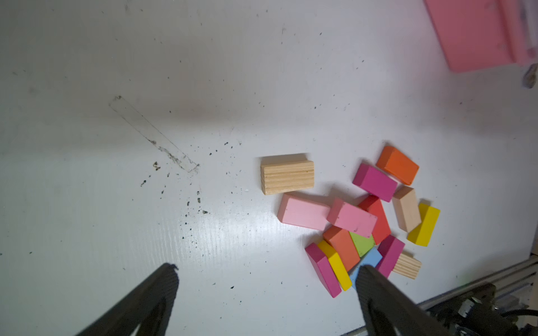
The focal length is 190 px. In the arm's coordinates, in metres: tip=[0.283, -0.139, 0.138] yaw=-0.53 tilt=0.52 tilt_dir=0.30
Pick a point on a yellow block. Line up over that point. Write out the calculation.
Yellow block: pixel (335, 261)
Going straight down, the gripper lands at: (229, 207)
Error right in the picture ≈ 0.122 m
Error up in the picture ≈ -0.069 m
Picture right, in the arm's axes = (cos(yaw), sin(yaw)) = (cos(-0.53), sin(-0.53)) = (0.863, -0.506)
Picture up, in the arm's axes = (-sin(yaw), cos(yaw)) = (0.506, 0.863)
Move = error right × picture right + error up × picture up = 0.122 × (0.863, -0.506) + (-0.069) × (0.506, 0.863) = (0.070, -0.121) m
Target = tip + move = (0.283, -0.139) + (0.070, -0.121) = (0.353, -0.260) m
Length of the move = √(0.070² + (-0.121)²) = 0.140 m
Already lined up (within 0.02 m)? 0.140 ≥ 0.02, so no
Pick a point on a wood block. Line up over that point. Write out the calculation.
Wood block: pixel (290, 176)
Going straight down, the gripper lands at: (229, 207)
Error right in the picture ≈ 0.062 m
Error up in the picture ≈ 0.031 m
Picture right, in the arm's axes = (cos(yaw), sin(yaw)) = (cos(-0.53), sin(-0.53)) = (0.863, -0.506)
Picture up, in the arm's axes = (-sin(yaw), cos(yaw)) = (0.506, 0.863)
Move = error right × picture right + error up × picture up = 0.062 × (0.863, -0.506) + 0.031 × (0.506, 0.863) = (0.069, -0.005) m
Target = tip + move = (0.283, -0.139) + (0.069, -0.005) = (0.352, -0.144) m
Length of the move = √(0.069² + (-0.005)²) = 0.069 m
Already lined up (within 0.02 m)? 0.069 ≥ 0.02, so no
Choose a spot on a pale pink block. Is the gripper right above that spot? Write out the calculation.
Pale pink block: pixel (301, 212)
Going straight down, the gripper lands at: (229, 207)
Error right in the picture ≈ 0.080 m
Error up in the picture ≈ -0.010 m
Picture right, in the arm's axes = (cos(yaw), sin(yaw)) = (cos(-0.53), sin(-0.53)) = (0.863, -0.506)
Picture up, in the arm's axes = (-sin(yaw), cos(yaw)) = (0.506, 0.863)
Move = error right × picture right + error up × picture up = 0.080 × (0.863, -0.506) + (-0.010) × (0.506, 0.863) = (0.064, -0.049) m
Target = tip + move = (0.283, -0.139) + (0.064, -0.049) = (0.347, -0.188) m
Length of the move = √(0.064² + (-0.049)²) = 0.081 m
Lined up (within 0.02 m)? 0.081 ≥ 0.02, so no
